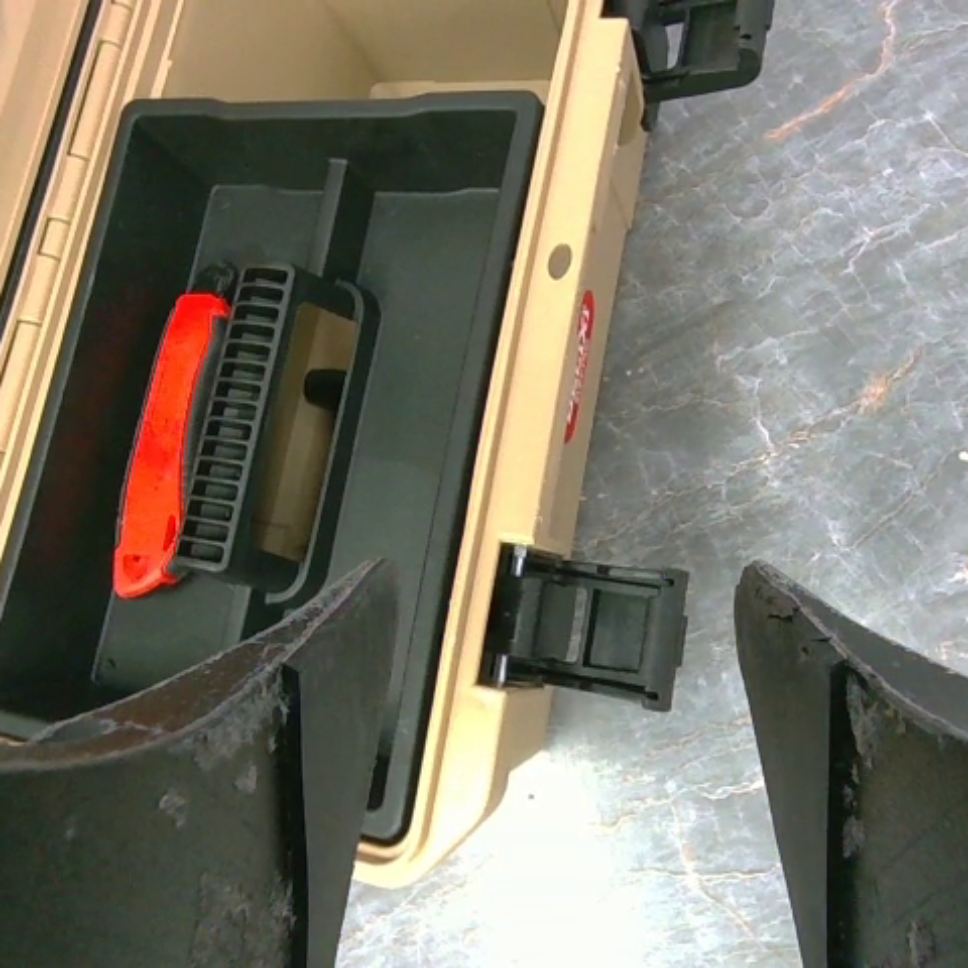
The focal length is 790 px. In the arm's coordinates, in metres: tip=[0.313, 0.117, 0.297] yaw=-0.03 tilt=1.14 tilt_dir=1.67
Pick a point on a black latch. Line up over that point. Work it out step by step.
Black latch: pixel (589, 632)
Going straight down, the gripper lands at: (671, 625)
Offset right in the image ≈ -0.034 m
Offset up in the image ≈ 0.000 m
Image right, in the arm's axes = (cos(yaw), sin(yaw)) = (cos(-0.03), sin(-0.03)) = (1.000, -0.030)
Image up, in the arm's axes = (-sin(yaw), cos(yaw)) = (0.030, 1.000)
Move = offset right × image right + offset up × image up = -0.034 × (1.000, -0.030) + 0.000 × (0.030, 1.000) = (-0.034, 0.001) m
New position = tip + move = (0.313, 0.117) + (-0.034, 0.001) = (0.279, 0.118) m
Length of the move = √((-0.034)² + 0.001²) = 0.034 m
Lined up to begin with (within 0.02 m)? 0.034 ≥ 0.02, so no
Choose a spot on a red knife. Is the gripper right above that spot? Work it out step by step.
Red knife: pixel (152, 454)
Going straight down, the gripper lands at: (671, 625)
Offset right in the image ≈ -0.230 m
Offset up in the image ≈ 0.081 m
Image right, in the arm's axes = (cos(yaw), sin(yaw)) = (cos(-0.03), sin(-0.03)) = (1.000, -0.030)
Image up, in the arm's axes = (-sin(yaw), cos(yaw)) = (0.030, 1.000)
Move = offset right × image right + offset up × image up = -0.230 × (1.000, -0.030) + 0.081 × (0.030, 1.000) = (-0.228, 0.088) m
New position = tip + move = (0.313, 0.117) + (-0.228, 0.088) = (0.085, 0.205) m
Length of the move = √((-0.228)² + 0.088²) = 0.244 m
Lined up (within 0.02 m)? 0.244 ≥ 0.02, so no
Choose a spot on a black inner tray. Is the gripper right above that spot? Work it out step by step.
Black inner tray: pixel (440, 265)
Going straight down, the gripper lands at: (671, 625)
Offset right in the image ≈ -0.099 m
Offset up in the image ≈ 0.162 m
Image right, in the arm's axes = (cos(yaw), sin(yaw)) = (cos(-0.03), sin(-0.03)) = (1.000, -0.030)
Image up, in the arm's axes = (-sin(yaw), cos(yaw)) = (0.030, 1.000)
Move = offset right × image right + offset up × image up = -0.099 × (1.000, -0.030) + 0.162 × (0.030, 1.000) = (-0.094, 0.165) m
New position = tip + move = (0.313, 0.117) + (-0.094, 0.165) = (0.219, 0.282) m
Length of the move = √((-0.094)² + 0.165²) = 0.190 m
Lined up (within 0.02 m)? 0.190 ≥ 0.02, so no
